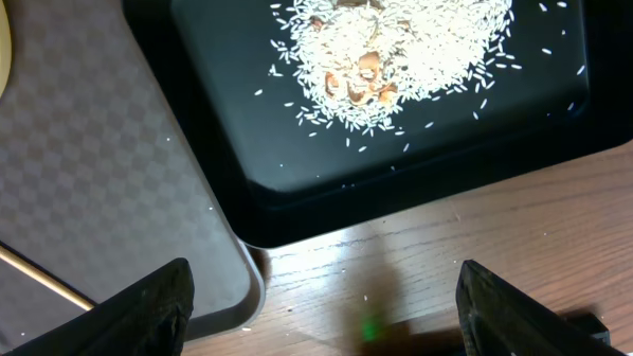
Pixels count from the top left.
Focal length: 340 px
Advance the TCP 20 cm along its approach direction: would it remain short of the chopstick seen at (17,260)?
No
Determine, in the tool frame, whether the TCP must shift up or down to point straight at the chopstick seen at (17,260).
Down
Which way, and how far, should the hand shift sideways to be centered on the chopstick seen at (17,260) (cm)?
Left: 26.2 cm
